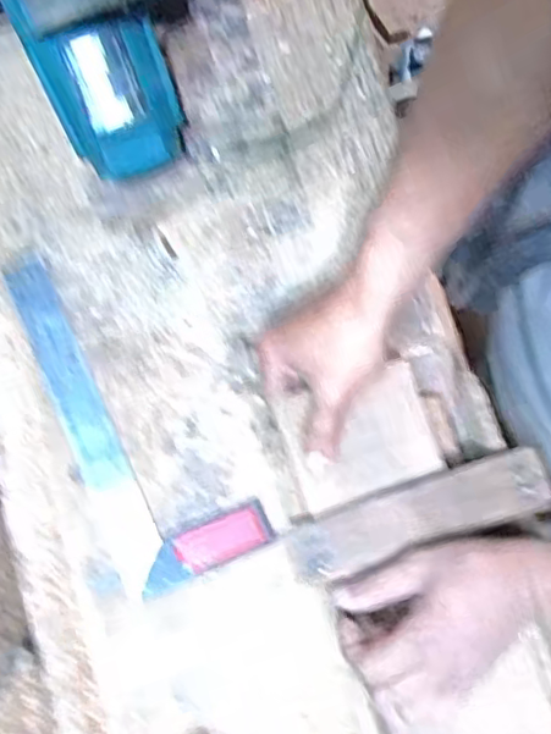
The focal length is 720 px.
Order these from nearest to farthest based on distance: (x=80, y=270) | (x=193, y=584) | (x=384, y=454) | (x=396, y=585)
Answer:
1. (x=396, y=585)
2. (x=384, y=454)
3. (x=193, y=584)
4. (x=80, y=270)

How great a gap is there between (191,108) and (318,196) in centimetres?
13.2

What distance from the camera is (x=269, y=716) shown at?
1.874ft

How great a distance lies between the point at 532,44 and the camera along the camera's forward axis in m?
0.36

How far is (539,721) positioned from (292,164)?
0.51 metres

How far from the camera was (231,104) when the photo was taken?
0.66m

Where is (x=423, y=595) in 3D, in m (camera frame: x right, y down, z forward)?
(0.096, 0.148, 0.450)

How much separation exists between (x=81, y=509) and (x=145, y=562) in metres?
0.07

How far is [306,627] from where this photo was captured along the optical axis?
1.908 ft

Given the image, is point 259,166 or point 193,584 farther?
point 259,166

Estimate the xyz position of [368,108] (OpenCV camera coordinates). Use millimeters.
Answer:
(85, -231, 669)

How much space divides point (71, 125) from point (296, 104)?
19.8 cm

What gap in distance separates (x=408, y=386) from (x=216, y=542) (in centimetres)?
20.3

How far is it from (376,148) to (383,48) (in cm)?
84.5

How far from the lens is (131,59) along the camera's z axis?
58.1 cm

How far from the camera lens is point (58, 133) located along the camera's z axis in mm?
653

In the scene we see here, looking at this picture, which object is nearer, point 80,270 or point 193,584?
point 193,584

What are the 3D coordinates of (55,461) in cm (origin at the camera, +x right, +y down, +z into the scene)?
(-18.4, 8.0, 60.9)

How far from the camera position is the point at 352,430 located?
522mm

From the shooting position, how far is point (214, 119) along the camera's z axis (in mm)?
657

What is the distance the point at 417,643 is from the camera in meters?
0.42

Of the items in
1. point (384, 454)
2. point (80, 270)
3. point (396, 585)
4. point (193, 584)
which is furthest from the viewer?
point (80, 270)

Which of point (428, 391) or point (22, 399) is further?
point (22, 399)
